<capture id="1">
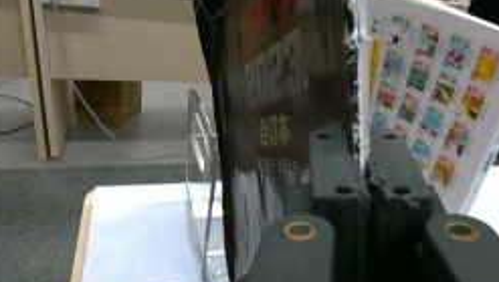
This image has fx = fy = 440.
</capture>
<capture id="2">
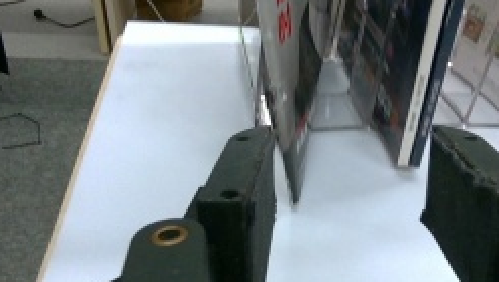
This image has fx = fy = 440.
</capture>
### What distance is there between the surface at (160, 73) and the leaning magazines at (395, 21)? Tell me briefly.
Somewhere around 18.8 cm.

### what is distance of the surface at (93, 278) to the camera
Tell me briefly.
Roughly 21.1 cm from the viewpoint.

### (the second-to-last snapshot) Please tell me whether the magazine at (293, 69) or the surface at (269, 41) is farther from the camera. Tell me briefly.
The surface at (269, 41) is more distant.

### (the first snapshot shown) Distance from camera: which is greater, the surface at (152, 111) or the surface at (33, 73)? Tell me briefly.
I think the surface at (152, 111).

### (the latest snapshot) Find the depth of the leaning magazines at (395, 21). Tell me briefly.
25.5 cm, roughly.

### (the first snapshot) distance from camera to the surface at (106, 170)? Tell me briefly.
Approximately 175.2 cm.

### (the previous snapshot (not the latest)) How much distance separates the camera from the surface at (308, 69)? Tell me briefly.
Maybe 13.1 cm.

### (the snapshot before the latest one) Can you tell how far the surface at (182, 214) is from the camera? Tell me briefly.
51.2 cm, roughly.

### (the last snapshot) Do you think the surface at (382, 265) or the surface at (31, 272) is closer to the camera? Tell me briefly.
It's the surface at (382, 265).

